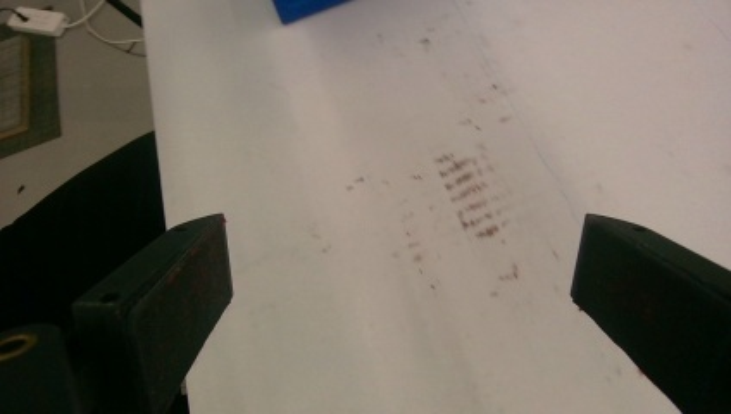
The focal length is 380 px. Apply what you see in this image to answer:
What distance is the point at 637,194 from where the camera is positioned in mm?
268

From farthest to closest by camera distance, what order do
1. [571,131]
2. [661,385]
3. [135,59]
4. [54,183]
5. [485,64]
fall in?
[135,59] → [54,183] → [485,64] → [571,131] → [661,385]

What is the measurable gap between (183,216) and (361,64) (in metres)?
0.20

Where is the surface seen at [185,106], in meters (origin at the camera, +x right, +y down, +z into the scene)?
(-0.166, -0.093, 0.345)

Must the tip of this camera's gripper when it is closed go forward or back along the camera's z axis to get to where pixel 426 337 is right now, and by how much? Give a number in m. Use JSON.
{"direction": "forward", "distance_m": 0.141}

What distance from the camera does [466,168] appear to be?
29.0cm

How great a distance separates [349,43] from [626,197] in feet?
0.85

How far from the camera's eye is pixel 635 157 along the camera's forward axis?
10.91 inches

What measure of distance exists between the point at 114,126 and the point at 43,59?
464 millimetres

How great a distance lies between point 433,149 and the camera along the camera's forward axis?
0.980ft

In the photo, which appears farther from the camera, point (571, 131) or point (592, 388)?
point (571, 131)

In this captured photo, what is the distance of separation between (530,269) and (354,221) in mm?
130

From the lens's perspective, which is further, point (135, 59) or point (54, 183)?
point (135, 59)

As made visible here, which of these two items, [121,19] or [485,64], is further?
[121,19]

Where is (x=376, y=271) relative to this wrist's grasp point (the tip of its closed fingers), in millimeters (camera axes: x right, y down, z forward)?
(0, 41, 160)

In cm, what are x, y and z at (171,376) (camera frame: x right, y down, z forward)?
(-3.5, 3.1, 6.7)

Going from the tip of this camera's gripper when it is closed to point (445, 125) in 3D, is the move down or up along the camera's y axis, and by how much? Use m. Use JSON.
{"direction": "up", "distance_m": 0.073}

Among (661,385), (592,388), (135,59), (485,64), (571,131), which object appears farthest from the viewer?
(135,59)

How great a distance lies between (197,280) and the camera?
3.03 inches

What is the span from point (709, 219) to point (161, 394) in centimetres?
33.4

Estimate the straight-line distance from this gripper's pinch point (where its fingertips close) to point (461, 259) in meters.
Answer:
0.17

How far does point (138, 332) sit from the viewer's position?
5.8 cm

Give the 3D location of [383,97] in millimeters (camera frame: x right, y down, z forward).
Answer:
(16, -93, 321)

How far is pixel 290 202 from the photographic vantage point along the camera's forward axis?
0.30 meters

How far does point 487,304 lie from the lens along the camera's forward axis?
0.26 m

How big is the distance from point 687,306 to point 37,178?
1.52 m

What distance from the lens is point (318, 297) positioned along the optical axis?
10.68 inches
